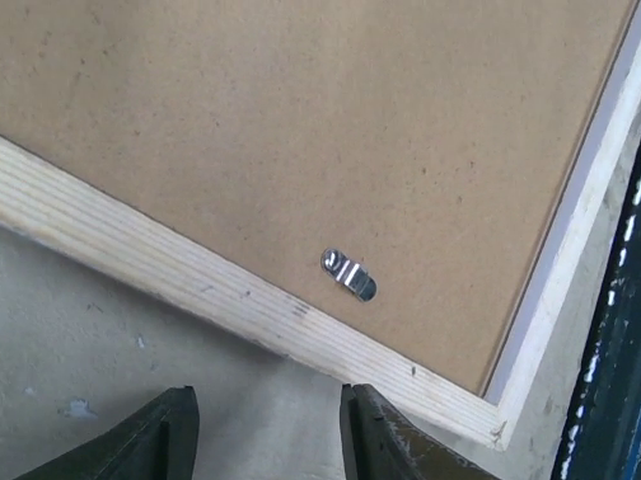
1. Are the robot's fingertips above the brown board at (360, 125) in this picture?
no
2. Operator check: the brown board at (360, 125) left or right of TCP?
right
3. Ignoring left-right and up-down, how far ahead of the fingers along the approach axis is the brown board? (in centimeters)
6.7
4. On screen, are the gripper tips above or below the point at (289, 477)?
above
